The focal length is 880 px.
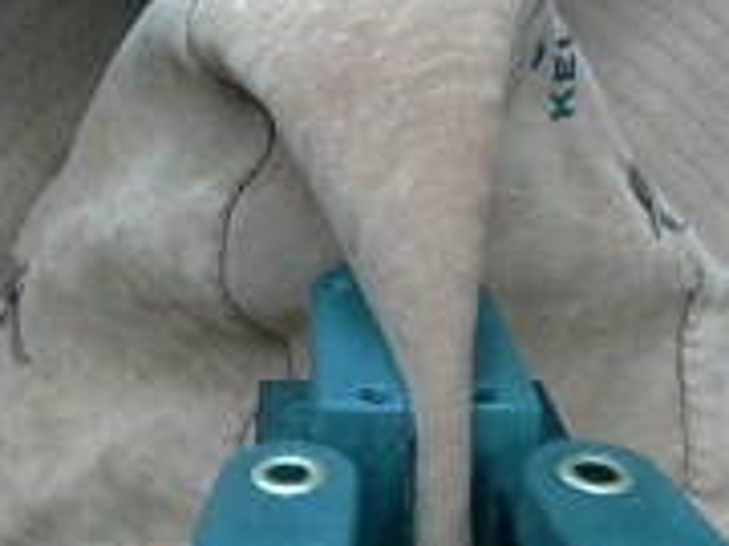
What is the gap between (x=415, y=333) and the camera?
3.54 inches

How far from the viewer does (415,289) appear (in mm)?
91

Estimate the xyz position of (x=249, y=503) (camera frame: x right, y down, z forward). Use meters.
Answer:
(-0.009, 0.018, 0.069)

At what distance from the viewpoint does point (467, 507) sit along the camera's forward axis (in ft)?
0.278

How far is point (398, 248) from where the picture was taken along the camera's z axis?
0.093 metres

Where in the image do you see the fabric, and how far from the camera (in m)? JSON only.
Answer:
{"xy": [415, 204], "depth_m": 0.093}

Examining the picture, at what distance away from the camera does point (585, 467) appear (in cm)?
7.7

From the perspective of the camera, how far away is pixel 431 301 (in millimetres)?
91

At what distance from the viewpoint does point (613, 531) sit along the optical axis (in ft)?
0.222

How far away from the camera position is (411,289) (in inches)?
3.60

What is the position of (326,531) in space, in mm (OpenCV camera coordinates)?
(-3, 20, 66)
